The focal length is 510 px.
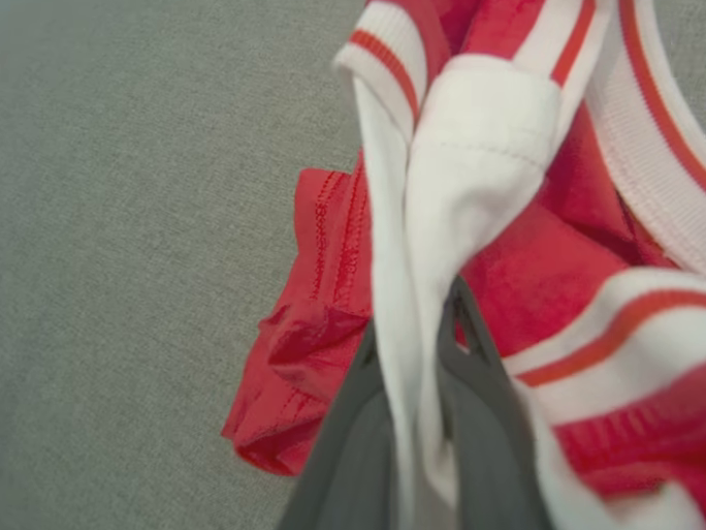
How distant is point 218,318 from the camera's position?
21.6 cm

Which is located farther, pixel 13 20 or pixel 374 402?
pixel 13 20

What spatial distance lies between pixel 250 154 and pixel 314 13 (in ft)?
0.316

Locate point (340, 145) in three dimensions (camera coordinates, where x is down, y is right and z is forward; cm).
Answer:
(-5.5, -0.5, 23.1)

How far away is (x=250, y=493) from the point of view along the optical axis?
18.3 cm

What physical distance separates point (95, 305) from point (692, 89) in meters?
0.277

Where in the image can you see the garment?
(676, 314)

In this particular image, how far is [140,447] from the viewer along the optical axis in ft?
0.681

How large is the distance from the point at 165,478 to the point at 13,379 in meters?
0.104

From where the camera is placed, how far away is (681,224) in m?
0.134

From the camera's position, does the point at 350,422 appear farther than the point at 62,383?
No

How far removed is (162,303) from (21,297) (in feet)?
0.289

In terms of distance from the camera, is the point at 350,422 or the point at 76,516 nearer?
the point at 350,422

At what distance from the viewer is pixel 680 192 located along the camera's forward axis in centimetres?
13.5

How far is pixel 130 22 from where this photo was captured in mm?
339

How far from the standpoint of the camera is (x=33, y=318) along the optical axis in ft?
0.842

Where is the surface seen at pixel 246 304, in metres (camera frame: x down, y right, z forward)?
(0.016, -0.043, 0.213)

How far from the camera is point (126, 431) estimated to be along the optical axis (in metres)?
0.213
